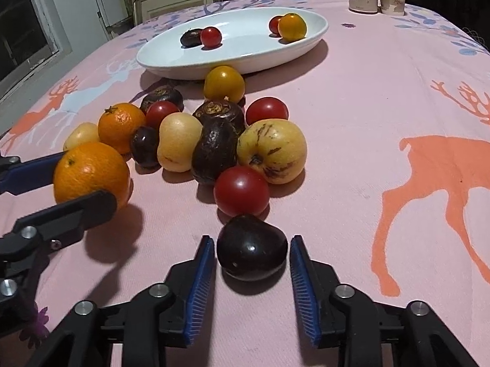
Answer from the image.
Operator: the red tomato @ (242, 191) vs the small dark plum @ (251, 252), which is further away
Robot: The red tomato
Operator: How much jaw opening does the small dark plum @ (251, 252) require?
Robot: Approx. 3.2 centimetres
